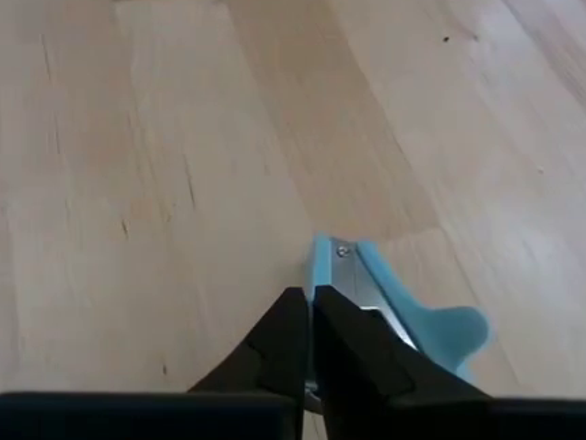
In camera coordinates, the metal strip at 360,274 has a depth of 14.8 cm.
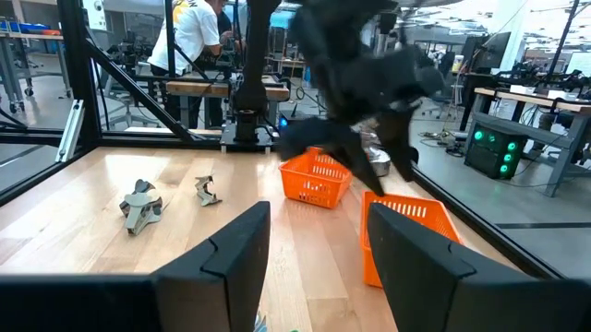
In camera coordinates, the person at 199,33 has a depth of 195.2 cm.
